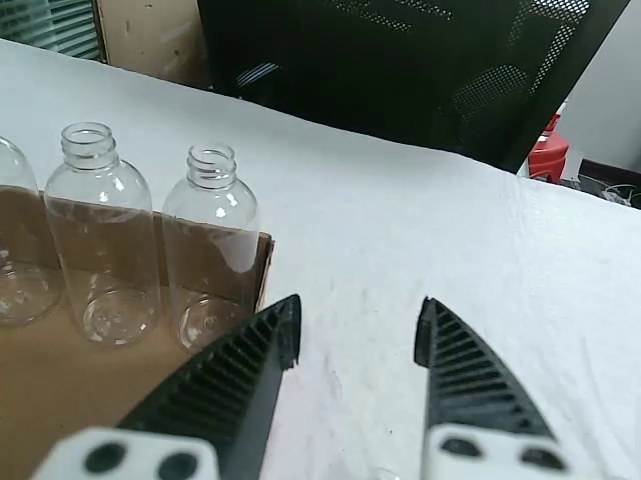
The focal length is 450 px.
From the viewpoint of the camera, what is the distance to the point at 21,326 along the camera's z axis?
0.232 metres

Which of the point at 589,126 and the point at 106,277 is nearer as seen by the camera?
the point at 106,277

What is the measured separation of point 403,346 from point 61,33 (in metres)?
1.009

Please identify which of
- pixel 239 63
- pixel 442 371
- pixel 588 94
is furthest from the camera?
pixel 588 94

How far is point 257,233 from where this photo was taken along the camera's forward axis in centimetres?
21.0

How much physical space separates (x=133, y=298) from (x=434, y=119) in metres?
0.428

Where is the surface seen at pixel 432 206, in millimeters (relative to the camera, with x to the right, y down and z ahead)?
(84, -28, 374)

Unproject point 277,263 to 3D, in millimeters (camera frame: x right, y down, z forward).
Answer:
(-35, 15, 297)

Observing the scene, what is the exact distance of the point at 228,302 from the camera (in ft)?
0.793

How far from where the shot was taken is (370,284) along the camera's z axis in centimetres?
29.5

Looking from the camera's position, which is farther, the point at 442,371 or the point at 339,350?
the point at 339,350

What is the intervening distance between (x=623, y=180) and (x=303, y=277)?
2.044 m

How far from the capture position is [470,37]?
46.6cm

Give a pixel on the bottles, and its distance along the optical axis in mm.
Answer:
[208, 245], 196 mm

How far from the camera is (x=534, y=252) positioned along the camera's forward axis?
34.8 centimetres

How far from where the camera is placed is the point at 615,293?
0.328m

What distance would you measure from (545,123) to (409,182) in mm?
225

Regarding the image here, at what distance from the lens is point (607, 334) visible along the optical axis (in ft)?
0.969
